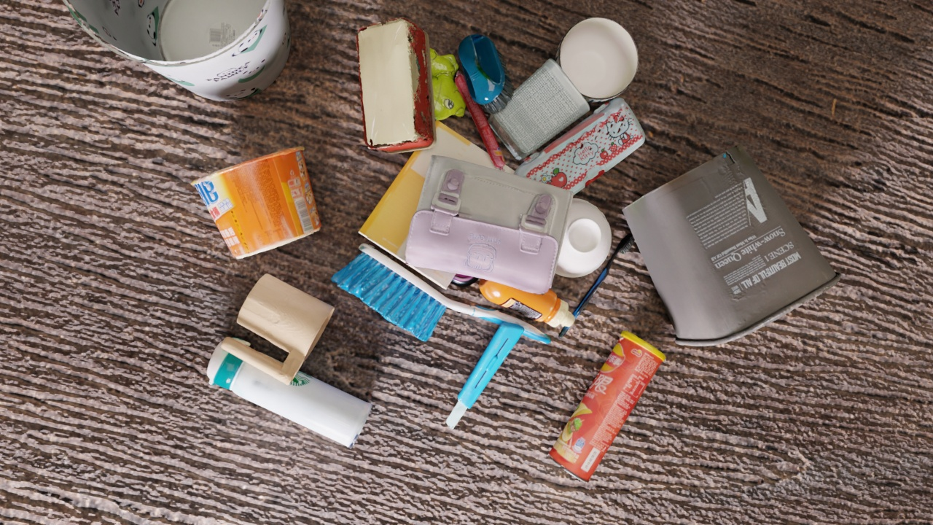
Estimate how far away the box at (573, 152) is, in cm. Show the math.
Opposite edges: (522, 177), (625, 101)
Real size across the view ≈ 18.4 cm
Apparent size = √((625 − 522)² + (177 − 101)²) = 128 px
Focal length ≈ 670 px
Distance from the camera = focal length × real size ÷ apparent size = 670 × 18.4 ÷ 128 = 96.3 cm
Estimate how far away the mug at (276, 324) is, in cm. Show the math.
Opposite edges: (301, 290), (257, 369)
Real size across the view ≈ 12.1 cm
Apparent size = √((301 − 257)² + (369 − 290)²) = 90 px
Distance from the camera = focal length × real size ÷ apparent size = 670 × 12.1 ÷ 90 = 90.1 cm
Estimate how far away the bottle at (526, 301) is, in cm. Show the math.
Opposite edges: (479, 281), (574, 319)
Real size across the view ≈ 14.7 cm
Apparent size = √((574 − 479)² + (319 − 281)²) = 102 px
Distance from the camera = focal length × real size ÷ apparent size = 670 × 14.7 ÷ 102 = 96.6 cm
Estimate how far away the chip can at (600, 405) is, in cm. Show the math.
Opposite edges: (646, 341), (565, 469)
Real size across the view ≈ 21.7 cm
Apparent size = √((646 − 565)² + (469 − 341)²) = 151 px
Distance from the camera = focal length × real size ÷ apparent size = 670 × 21.7 ÷ 151 = 96.3 cm
